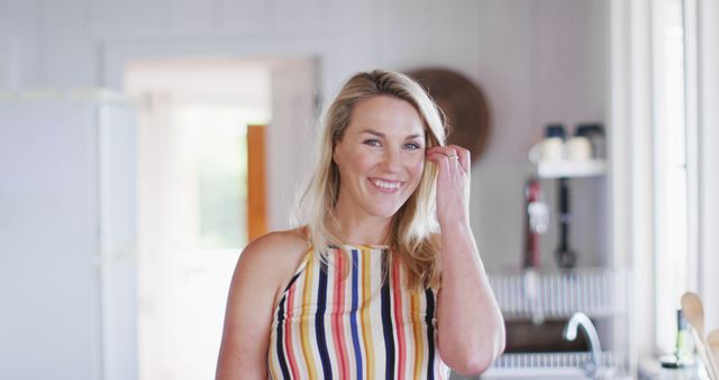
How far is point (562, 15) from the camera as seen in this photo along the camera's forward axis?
4.11 metres

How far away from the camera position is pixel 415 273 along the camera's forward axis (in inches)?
58.9

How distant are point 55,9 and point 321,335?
10.9ft

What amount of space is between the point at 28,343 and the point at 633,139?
8.28ft

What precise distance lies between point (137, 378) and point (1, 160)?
1.12 m

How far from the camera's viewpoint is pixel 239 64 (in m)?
4.59

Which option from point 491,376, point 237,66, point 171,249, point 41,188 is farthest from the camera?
point 171,249

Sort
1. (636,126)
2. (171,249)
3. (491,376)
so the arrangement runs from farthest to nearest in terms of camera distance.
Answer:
1. (171,249)
2. (636,126)
3. (491,376)

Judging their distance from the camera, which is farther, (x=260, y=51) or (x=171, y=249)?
(x=171, y=249)

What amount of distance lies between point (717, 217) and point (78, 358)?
9.07 feet

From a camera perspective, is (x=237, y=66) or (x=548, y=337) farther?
(x=237, y=66)

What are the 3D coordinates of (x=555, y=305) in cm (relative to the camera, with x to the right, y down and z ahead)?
(72, 42, 359)

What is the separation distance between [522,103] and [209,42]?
4.53ft

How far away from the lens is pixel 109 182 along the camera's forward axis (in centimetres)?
405

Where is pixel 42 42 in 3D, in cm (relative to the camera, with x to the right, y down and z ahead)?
(-140, -65, 431)

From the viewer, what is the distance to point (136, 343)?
14.1 feet

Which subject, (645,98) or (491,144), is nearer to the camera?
(645,98)

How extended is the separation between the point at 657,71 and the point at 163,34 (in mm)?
2154

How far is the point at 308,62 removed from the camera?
4293 mm

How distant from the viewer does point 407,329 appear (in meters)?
1.44

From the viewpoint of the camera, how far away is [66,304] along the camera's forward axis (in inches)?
158

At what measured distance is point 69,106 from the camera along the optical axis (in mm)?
3955

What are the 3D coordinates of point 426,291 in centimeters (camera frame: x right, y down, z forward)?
(10, 15, 148)
